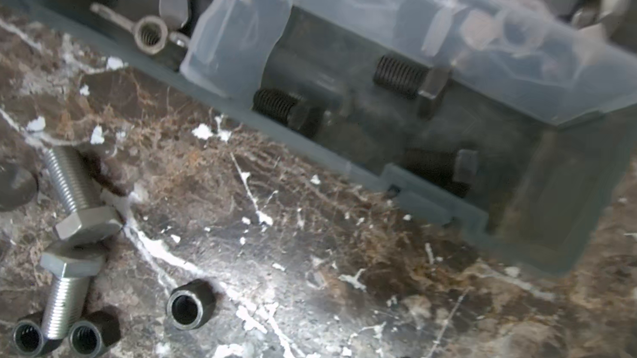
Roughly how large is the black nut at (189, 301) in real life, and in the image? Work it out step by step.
Actual size ≈ 2.1 cm
Edges: (182, 286), (200, 325)
Size in pixels = √((200 − 182)² + (325 − 286)²) = 43 px
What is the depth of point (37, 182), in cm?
17.0
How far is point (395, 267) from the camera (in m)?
0.152
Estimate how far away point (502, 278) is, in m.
0.148
